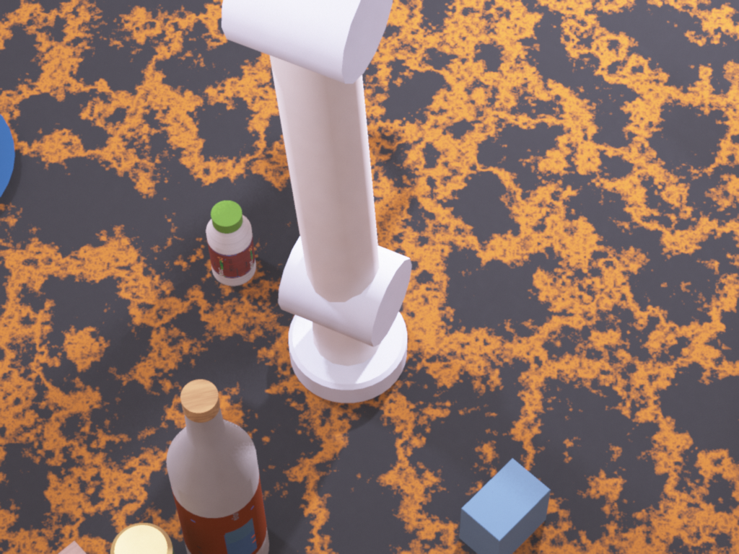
Judging by eye, the bottle near 216,479 is 158 centimetres from the camera.
In camera coordinates, the block near 504,511 has a depth of 171 centimetres.
Of pixel 263,1 and pixel 216,261, the one nearer the lens is pixel 263,1.
Between pixel 244,50 and pixel 597,103, the distance is 38 centimetres.
